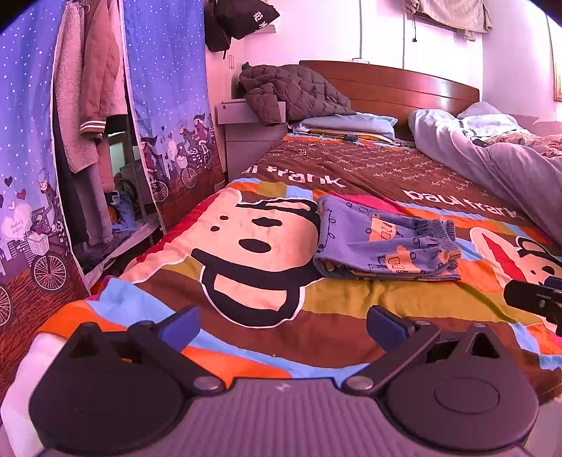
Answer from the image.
> Can you measure the dark quilted jacket near <291, 91> to the spot at <458, 315>? I need it in inches.
approx. 58.2 inches
> Locate a colourful bedspread with one point.
<267, 309>
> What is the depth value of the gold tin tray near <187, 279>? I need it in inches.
gold tin tray not visible
> At which pixel can you see a wooden headboard, and how far away, in inches?
<403, 88>, 61.1 inches
